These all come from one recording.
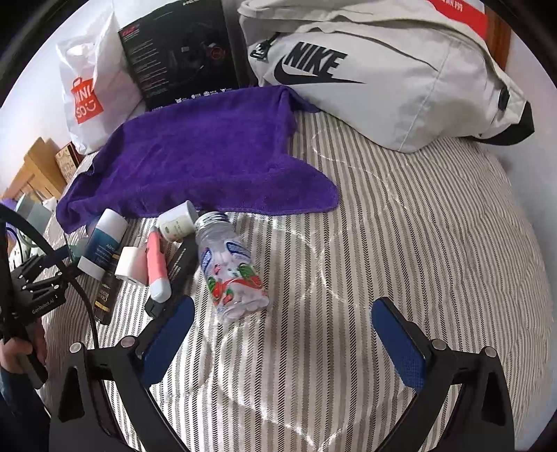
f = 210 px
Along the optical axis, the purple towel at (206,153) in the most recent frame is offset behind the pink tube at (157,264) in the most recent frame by 8.7 cm.
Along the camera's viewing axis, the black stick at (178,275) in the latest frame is 15.3 cm out.
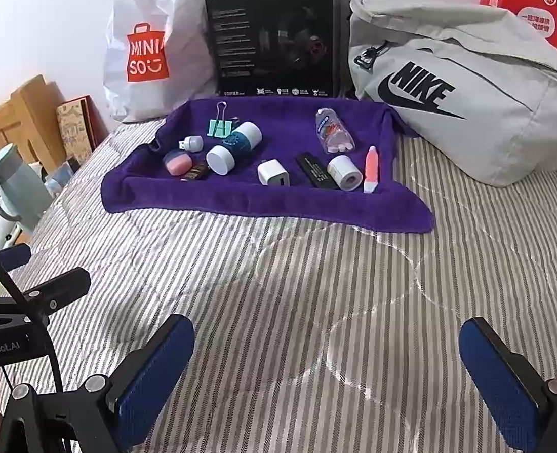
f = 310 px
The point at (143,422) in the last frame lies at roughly 7.2 cm from the camera.
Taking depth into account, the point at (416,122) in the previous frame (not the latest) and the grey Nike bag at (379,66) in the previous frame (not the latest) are 6.9 cm apart.
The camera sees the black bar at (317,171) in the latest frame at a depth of 34.4 cm.
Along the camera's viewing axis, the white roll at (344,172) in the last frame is 31.7 cm out.
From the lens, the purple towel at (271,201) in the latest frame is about 31.1 cm away.
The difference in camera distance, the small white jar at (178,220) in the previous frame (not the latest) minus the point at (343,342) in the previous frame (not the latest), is 3.3 cm.
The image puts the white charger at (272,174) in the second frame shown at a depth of 32.8 cm.
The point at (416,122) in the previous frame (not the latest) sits 16.9 cm from the camera.
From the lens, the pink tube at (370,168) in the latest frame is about 33.6 cm away.
